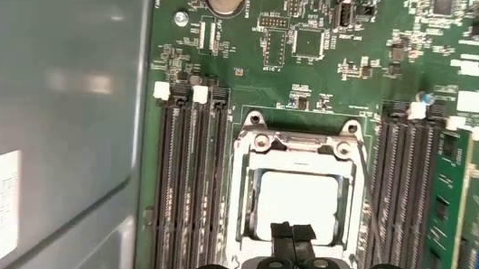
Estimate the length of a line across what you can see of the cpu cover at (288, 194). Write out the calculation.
Real span ≈ 7.7 cm
Opposite edges: (230, 190), (363, 201)
Span in the image = √((363 − 230)² + (201 − 190)²) = 133 px
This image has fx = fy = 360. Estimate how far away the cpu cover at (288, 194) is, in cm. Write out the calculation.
Distance from the camera = focal length × real span ÷ span in the image = 360 × 7.7 ÷ 133 = 20.8 cm
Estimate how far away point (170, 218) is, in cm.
20.5
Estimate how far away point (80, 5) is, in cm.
13.0
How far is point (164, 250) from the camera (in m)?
0.21
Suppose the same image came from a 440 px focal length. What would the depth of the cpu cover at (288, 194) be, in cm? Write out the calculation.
Distance from the camera = focal length × real span ÷ span in the image = 440 × 7.7 ÷ 133 = 25.5 cm
